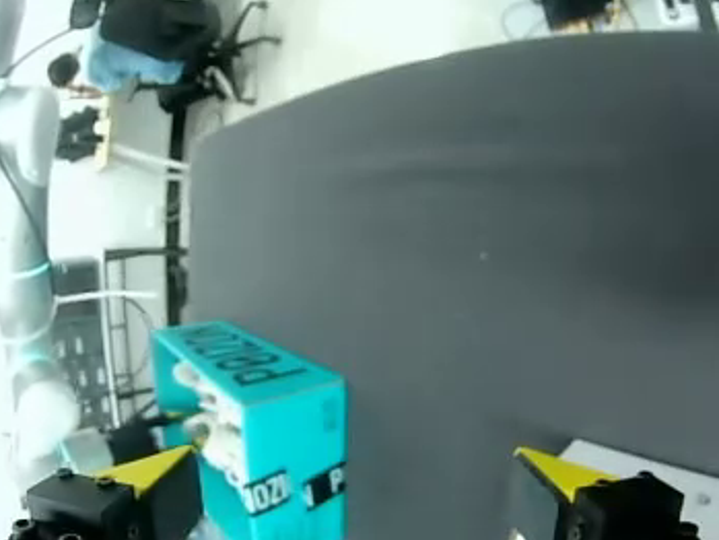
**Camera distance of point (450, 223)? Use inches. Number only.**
17.1

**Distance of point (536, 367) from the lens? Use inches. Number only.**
14.4

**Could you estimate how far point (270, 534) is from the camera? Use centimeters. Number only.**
49.9

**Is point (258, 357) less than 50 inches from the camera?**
Yes.

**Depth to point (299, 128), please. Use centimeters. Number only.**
62.8

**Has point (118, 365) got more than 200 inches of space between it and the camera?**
No.

